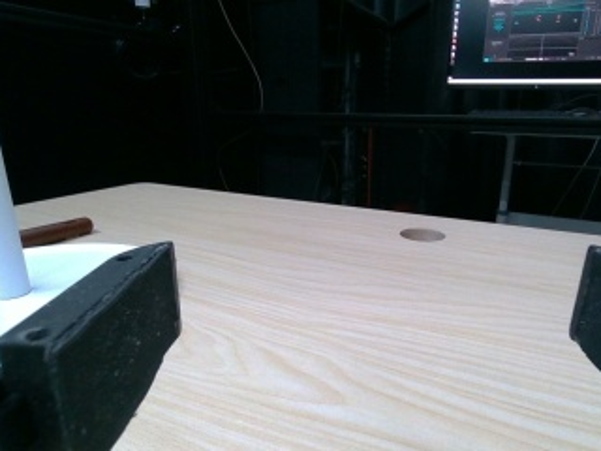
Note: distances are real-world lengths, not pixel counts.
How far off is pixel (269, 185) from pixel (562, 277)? 949 millimeters
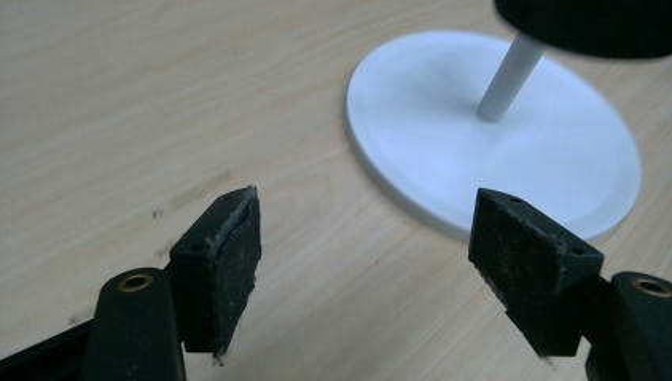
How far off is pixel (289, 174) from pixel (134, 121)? 113 millimeters
